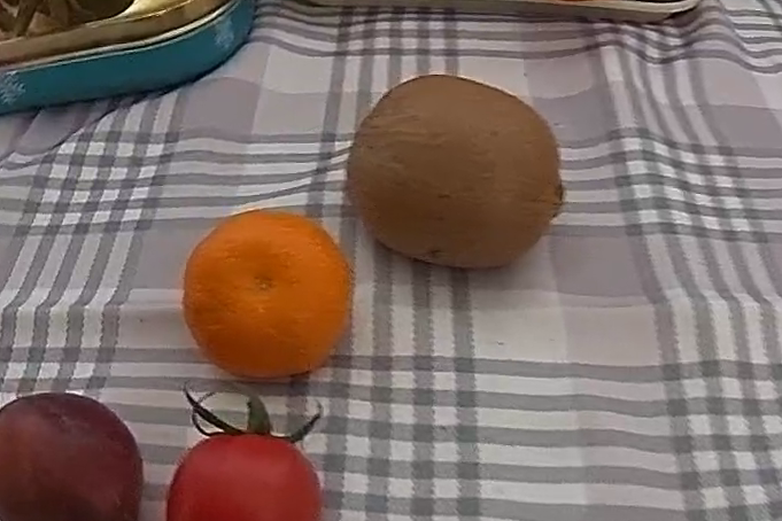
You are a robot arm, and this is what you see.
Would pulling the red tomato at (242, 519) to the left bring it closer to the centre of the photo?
no
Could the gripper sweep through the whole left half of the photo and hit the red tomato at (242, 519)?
yes
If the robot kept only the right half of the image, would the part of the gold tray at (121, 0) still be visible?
no
